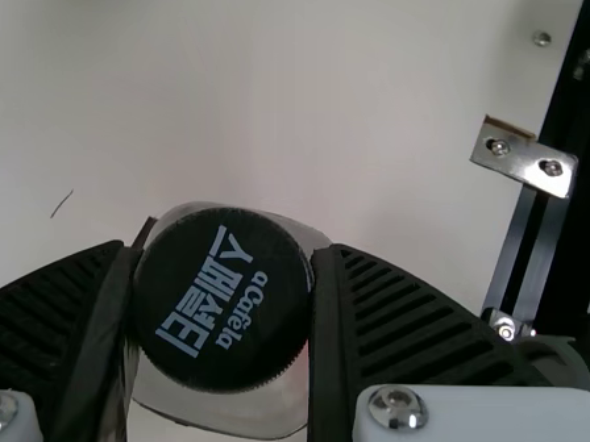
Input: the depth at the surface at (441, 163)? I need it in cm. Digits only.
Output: 36.1
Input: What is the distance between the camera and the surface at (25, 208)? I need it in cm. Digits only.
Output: 32.7
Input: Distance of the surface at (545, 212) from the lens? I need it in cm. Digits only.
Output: 36.5
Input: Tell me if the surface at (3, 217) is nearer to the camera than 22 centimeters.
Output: No
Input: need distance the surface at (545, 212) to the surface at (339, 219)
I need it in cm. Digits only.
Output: 14.5
